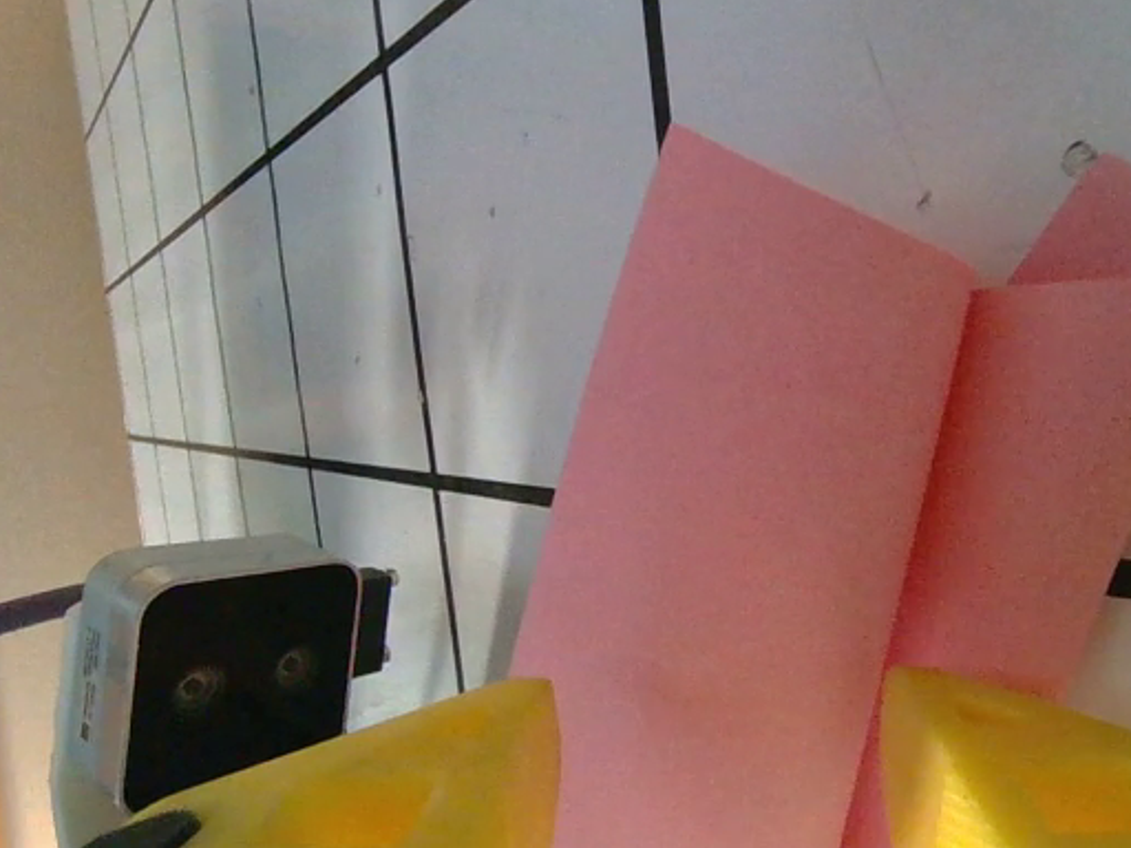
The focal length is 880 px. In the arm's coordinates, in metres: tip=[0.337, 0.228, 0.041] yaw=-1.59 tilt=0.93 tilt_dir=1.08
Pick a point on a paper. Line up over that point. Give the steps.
Paper: at (747, 497)
Spot straight below the gripper: (765, 699)
Error right in the image ~ -0.001 m
Error up in the image ~ 0.023 m
Image right, in the arm's axes = (cos(yaw), sin(yaw)) = (cos(-1.59), sin(-1.59)) = (-0.019, -1.000)
Image up, in the arm's axes = (-sin(yaw), cos(yaw)) = (1.000, -0.019)
Move = error right * image right + error up * image up = -0.001 * (-0.019, -1.000) + 0.023 * (1.000, -0.019) = (0.023, 0.001) m
Target = tip + move = (0.337, 0.228) + (0.023, 0.001) = (0.360, 0.229) m
Distance to move = sqrt(0.023**2 + 0.001**2) = 0.023 m
Lined up to begin with (within 0.02 m)? 0.023 >= 0.02, so no
